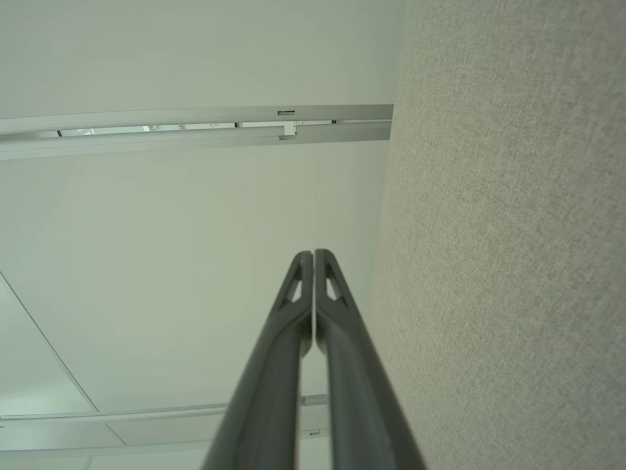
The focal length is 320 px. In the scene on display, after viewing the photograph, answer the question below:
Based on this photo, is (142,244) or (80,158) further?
(142,244)

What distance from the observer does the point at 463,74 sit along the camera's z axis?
222 mm

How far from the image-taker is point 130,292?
0.866 metres

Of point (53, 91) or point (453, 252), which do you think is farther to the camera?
point (53, 91)

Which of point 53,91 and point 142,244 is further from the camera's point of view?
point 142,244

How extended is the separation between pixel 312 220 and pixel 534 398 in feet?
2.123

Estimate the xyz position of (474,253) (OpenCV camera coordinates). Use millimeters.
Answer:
(106, 12, 216)

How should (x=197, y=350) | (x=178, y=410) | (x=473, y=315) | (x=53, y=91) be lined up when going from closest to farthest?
(x=473, y=315) < (x=53, y=91) < (x=197, y=350) < (x=178, y=410)

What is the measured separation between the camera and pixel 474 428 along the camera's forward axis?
222 mm

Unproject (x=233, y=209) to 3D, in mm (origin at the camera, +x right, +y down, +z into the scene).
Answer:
(-191, -60, 760)

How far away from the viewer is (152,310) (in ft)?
2.983

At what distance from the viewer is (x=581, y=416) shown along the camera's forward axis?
0.468ft

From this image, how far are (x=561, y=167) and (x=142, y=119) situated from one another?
2.282 ft

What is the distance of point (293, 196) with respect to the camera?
2.468 ft

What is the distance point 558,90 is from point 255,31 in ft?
1.857

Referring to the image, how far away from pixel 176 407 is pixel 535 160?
4.524ft

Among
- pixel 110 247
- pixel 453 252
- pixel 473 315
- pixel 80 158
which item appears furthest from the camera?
pixel 110 247

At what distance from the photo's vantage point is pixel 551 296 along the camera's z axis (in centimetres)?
15.6

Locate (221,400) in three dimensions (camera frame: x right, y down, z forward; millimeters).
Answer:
(-344, 618, 1180)

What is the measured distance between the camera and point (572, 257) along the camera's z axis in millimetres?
145

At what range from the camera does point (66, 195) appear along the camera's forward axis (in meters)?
0.695

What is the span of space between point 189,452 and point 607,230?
1609mm

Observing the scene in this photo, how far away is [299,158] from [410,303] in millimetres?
467
